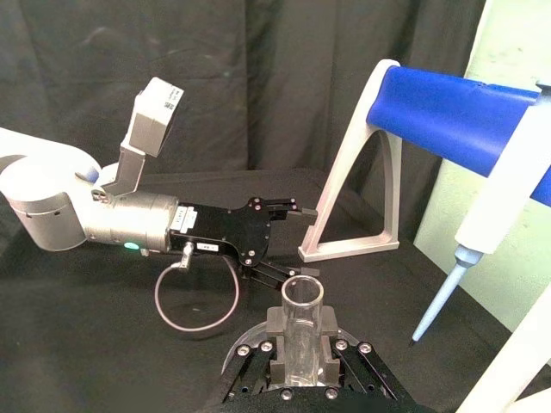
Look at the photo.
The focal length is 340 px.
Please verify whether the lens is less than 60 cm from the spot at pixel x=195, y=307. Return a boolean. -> true
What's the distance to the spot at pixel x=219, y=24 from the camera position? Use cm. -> 63.3 cm
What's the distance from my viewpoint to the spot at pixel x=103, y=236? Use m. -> 0.319 m
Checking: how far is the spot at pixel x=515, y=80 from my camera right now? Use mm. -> 667 mm
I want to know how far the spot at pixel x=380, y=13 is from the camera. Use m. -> 0.688 m
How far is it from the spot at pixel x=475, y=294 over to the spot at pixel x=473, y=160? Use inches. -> 26.4 in
